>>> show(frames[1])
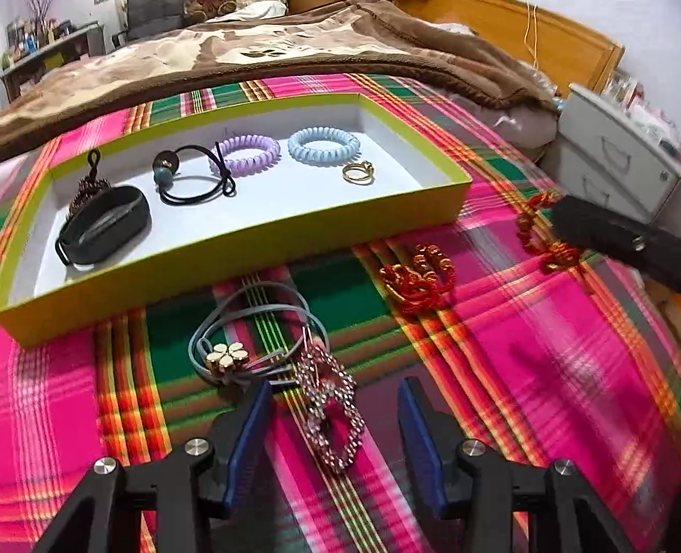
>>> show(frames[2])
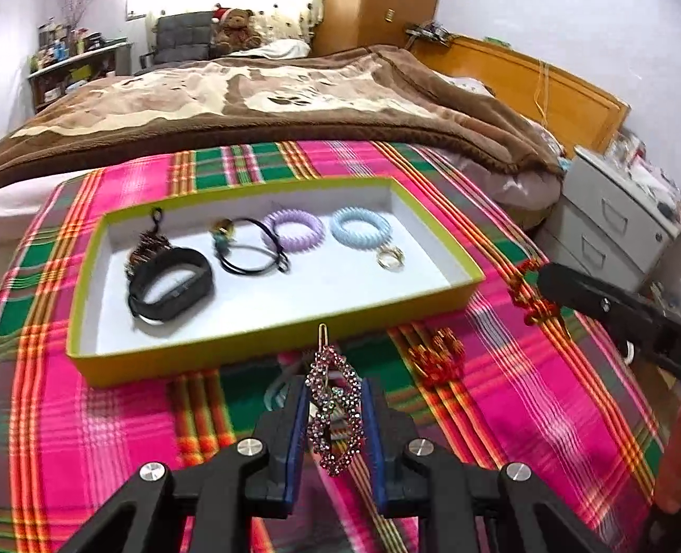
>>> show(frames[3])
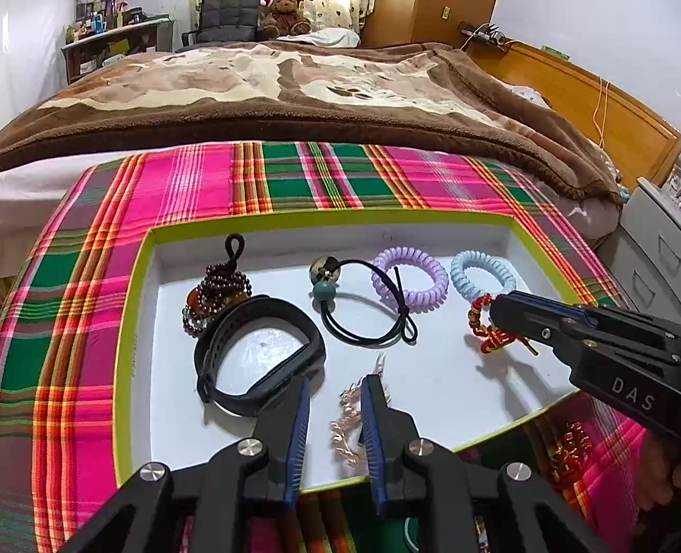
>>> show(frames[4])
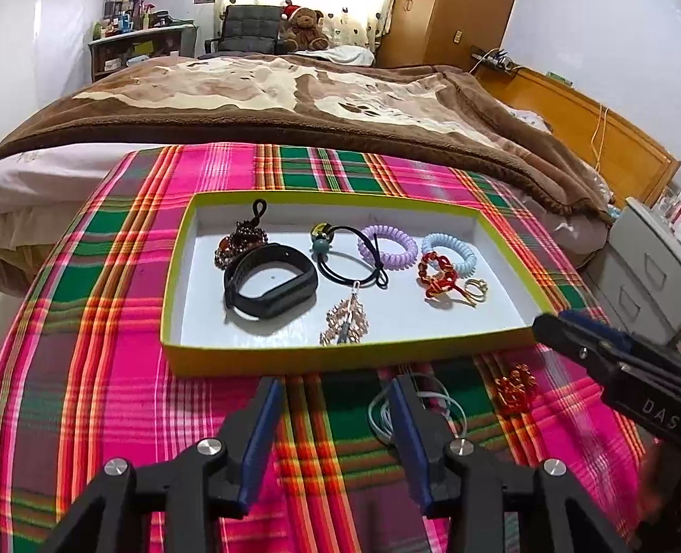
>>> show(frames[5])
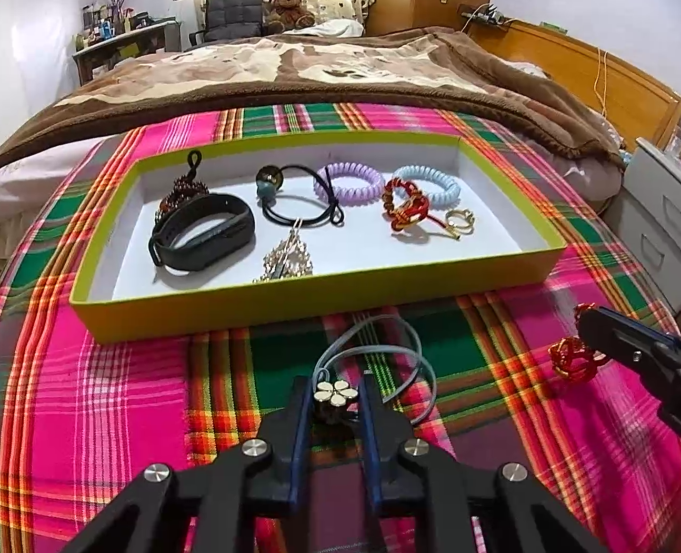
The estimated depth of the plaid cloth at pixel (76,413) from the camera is 10.6 cm.
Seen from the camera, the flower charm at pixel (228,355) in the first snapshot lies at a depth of 11.4 cm.
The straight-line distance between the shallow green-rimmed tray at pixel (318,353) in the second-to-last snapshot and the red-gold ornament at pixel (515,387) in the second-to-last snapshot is 14.6 cm.
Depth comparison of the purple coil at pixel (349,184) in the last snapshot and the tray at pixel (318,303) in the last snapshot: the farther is the purple coil.
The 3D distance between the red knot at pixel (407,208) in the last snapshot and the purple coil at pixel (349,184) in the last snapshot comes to 6.2 cm.
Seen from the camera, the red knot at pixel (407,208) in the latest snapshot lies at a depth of 19.8 cm.
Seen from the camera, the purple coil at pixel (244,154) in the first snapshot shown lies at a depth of 22.8 cm.
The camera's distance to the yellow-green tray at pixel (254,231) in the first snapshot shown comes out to 13.5 cm.
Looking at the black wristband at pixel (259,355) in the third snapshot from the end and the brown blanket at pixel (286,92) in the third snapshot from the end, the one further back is the brown blanket.
